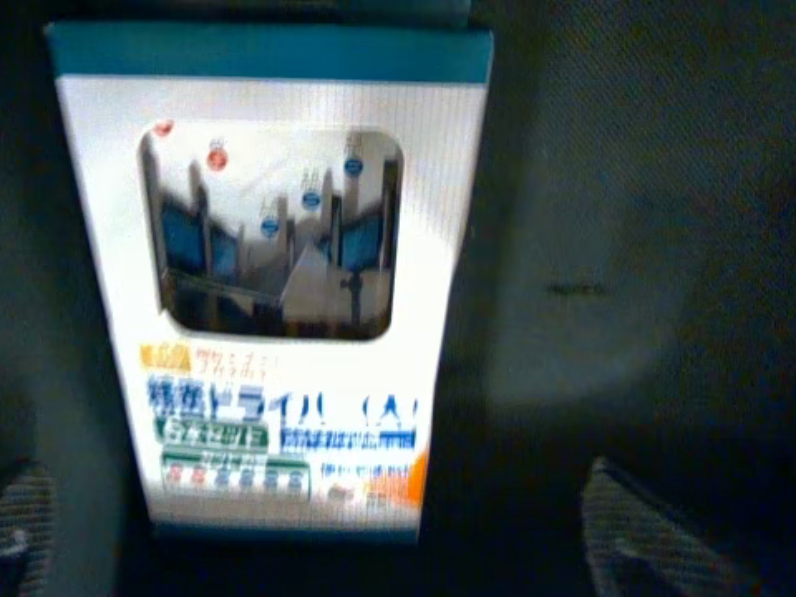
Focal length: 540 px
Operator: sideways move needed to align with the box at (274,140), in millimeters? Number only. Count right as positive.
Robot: -11
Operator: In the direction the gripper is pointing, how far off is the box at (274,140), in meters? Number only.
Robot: 0.032
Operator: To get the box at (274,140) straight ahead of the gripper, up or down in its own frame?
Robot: up
